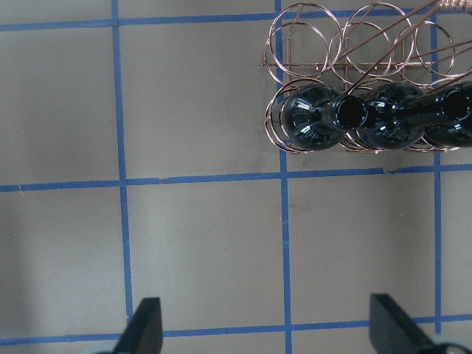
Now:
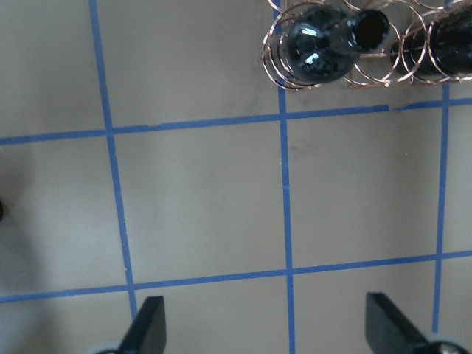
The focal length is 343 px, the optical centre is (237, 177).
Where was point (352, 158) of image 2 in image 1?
[350, 217]
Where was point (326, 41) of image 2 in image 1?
[318, 116]
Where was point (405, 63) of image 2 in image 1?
hidden
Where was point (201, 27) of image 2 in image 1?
[212, 94]
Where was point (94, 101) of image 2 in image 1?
[111, 155]
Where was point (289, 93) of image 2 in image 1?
[289, 154]
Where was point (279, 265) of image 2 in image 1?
[278, 321]
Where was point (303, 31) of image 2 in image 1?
[299, 105]
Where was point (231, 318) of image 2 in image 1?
out of view
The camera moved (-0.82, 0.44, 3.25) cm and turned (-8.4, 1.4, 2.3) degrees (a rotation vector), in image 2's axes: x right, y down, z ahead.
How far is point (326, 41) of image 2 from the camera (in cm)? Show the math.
Same point in image 1: (318, 116)
Lens distortion: small
With the camera's turn undone = (318, 116) rotated by (8.4, -1.4, -2.3) degrees = (309, 60)
Parallax in y = 60 - 41 = 19 px
Pixels from centre = 60 - 177 = -117 px
Depth = (focal length · move down - pixels from centre · move ahead) / parallax = (343 · 0.44 - (-117) · 3.25) / 19 = (150.92 - (-380.25)) / 19 = 531.17 / 19 = 28.0 cm
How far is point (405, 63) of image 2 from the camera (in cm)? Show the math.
Same point in image 1: hidden, so can't triangulate
Depth by eye ≈ 42.8 cm
